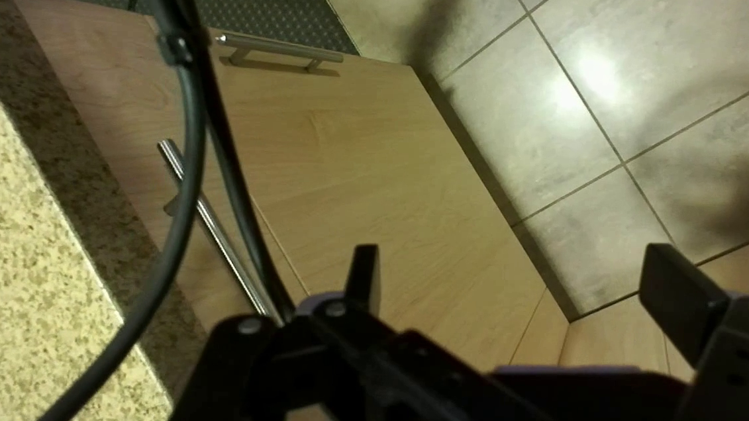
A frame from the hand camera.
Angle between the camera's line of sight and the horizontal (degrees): 60 degrees
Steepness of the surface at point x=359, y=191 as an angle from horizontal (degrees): 89 degrees
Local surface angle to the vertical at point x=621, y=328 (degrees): 0 degrees
